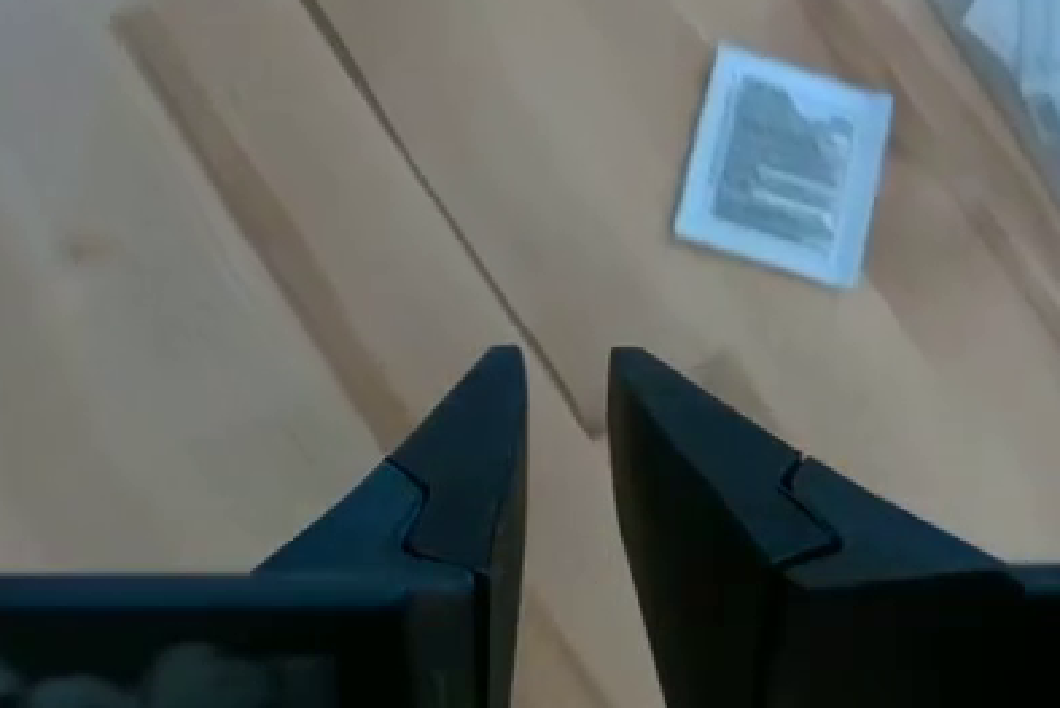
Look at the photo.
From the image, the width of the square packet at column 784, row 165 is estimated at 5.2 cm.
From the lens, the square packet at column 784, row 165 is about 23.4 cm away.
